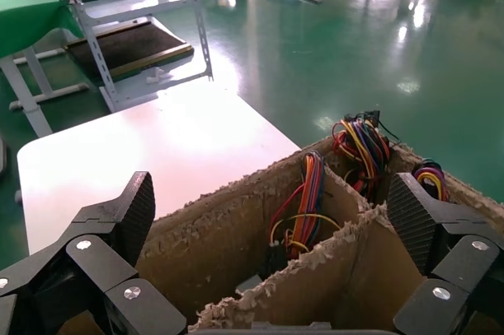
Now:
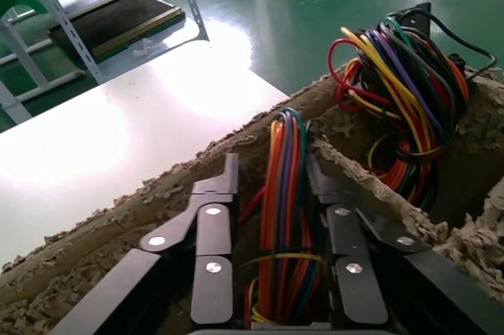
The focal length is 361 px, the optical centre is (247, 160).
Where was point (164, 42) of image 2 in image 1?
[172, 72]
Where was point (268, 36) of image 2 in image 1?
[261, 77]
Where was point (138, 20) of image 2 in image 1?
[152, 50]
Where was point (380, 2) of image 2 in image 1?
[361, 60]
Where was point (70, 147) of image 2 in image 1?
[110, 154]
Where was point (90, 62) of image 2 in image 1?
[109, 82]
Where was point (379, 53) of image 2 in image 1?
[354, 132]
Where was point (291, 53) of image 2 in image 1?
[280, 94]
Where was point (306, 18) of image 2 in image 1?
[296, 66]
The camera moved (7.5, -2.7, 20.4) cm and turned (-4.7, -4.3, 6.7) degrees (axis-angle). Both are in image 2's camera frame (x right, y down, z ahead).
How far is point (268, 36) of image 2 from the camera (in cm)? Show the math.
Same point in image 1: (261, 77)
Lens distortion: small
With the camera's turn undone = (261, 77) rotated by (4.7, 4.3, -6.7) degrees = (277, 42)
Parallax in x = 277 - 268 = 9 px, too small to triangulate
Estimated depth ≈ 233.5 cm
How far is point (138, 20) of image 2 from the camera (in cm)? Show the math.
Same point in image 1: (152, 50)
Lens distortion: small
With the camera's turn undone = (152, 50) rotated by (4.7, 4.3, -6.7) degrees = (164, 30)
Parallax in x = 164 - 138 = 26 px
Pixels from centre = 164 - 247 = -83 px
Depth = (focal length · move right - pixels from centre · move ahead) / parallax = (361 · 7.5 - (-83) · 20.4) / 26 = (2707.5 - (-1693.2)) / 26 = 4400.7 / 26 = 169.3 cm
